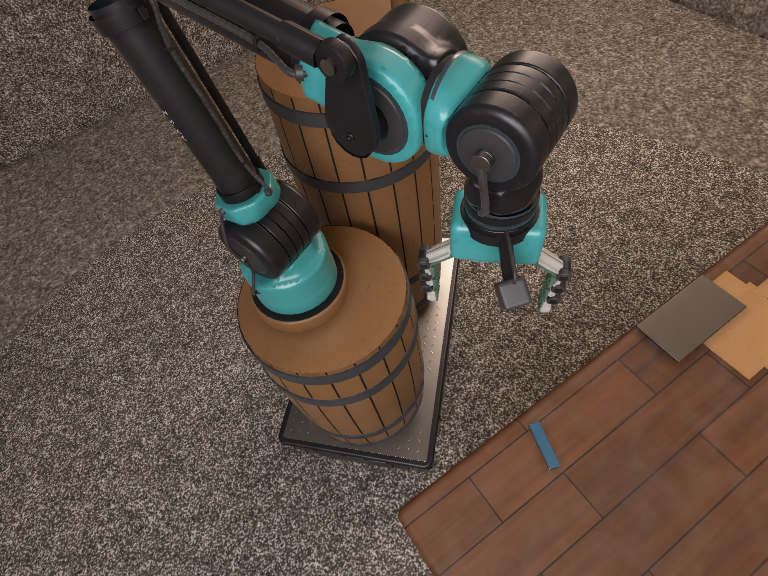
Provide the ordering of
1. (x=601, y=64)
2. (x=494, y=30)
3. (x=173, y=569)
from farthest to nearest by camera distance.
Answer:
(x=494, y=30), (x=601, y=64), (x=173, y=569)

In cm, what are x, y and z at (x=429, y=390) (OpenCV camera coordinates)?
(14.0, 31.5, 139.9)

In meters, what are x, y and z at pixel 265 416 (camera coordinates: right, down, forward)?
(-0.414, 0.449, 1.589)

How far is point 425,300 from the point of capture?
151.9 centimetres

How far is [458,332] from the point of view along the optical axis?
1665 mm

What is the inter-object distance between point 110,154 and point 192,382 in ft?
5.105

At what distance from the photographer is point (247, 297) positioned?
959 mm

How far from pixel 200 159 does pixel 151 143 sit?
7.237 feet

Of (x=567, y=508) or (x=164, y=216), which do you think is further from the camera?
(x=164, y=216)

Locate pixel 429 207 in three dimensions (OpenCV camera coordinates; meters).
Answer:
(0.117, -0.208, 1.173)

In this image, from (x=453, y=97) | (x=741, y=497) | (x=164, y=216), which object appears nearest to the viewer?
(x=453, y=97)

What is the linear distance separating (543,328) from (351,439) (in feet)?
2.661

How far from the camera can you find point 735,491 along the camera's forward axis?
2.236ft

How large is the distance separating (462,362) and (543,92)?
1372 millimetres

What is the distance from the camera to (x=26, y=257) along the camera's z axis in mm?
2151

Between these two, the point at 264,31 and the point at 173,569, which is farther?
the point at 173,569

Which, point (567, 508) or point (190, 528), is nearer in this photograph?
point (567, 508)

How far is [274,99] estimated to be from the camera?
0.885 metres

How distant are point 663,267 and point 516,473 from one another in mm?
1329

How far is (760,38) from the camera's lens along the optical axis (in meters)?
2.315

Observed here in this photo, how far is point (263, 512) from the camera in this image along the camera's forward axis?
142.4 centimetres

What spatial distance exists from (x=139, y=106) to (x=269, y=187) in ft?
8.403

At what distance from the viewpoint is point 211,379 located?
169.1cm
